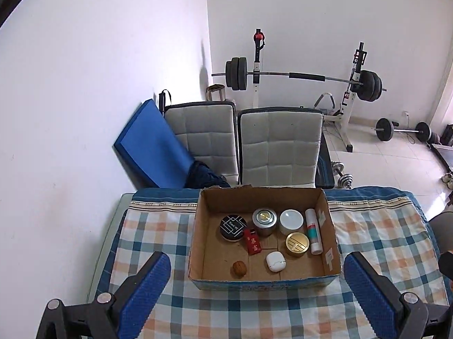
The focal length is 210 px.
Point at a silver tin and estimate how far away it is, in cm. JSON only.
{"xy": [264, 220], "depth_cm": 55.6}
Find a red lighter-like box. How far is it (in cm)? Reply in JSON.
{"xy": [252, 245], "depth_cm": 54.5}
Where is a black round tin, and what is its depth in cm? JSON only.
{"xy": [233, 227], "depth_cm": 56.2}
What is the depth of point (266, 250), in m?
0.55
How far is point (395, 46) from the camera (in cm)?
152.7
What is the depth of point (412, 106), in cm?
204.7
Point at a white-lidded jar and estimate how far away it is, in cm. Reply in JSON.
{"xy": [291, 220], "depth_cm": 56.9}
